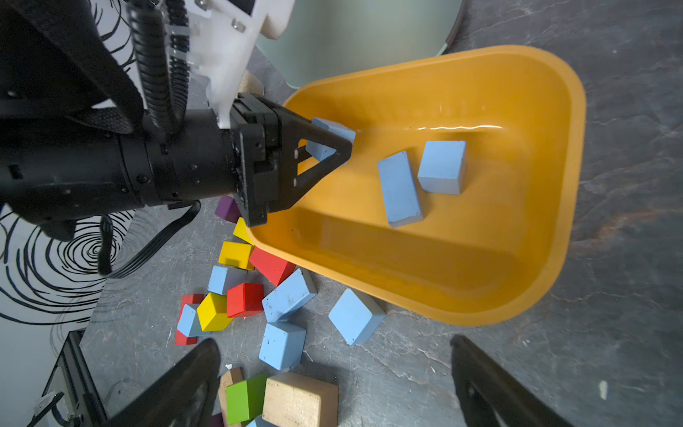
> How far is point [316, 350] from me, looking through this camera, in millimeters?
230 mm
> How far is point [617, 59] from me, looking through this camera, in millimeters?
172 mm
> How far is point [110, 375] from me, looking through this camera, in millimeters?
416 mm
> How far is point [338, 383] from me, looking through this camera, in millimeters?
211 mm
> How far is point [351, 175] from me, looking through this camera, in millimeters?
261 mm
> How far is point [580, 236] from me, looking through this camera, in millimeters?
156 mm
